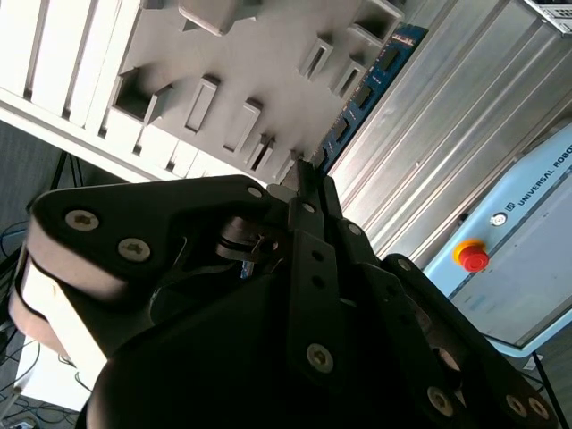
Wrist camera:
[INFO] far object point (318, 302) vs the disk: not in this picture
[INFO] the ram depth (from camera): 145 mm
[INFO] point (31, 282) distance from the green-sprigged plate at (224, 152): not found
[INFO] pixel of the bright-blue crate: no bright-blue crate in view
